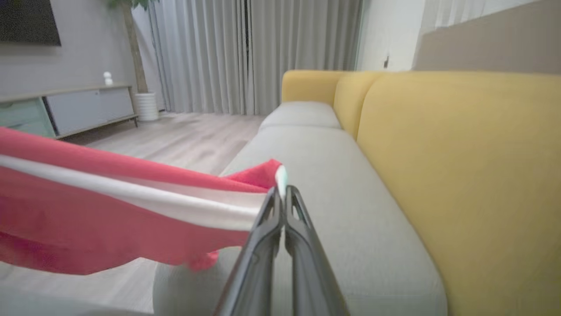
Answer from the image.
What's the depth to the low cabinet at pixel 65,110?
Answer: ~170.9 centimetres
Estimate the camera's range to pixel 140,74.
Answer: ~266.8 centimetres
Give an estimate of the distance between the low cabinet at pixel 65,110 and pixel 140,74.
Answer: ~120.4 centimetres
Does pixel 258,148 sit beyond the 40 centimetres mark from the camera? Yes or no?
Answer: Yes
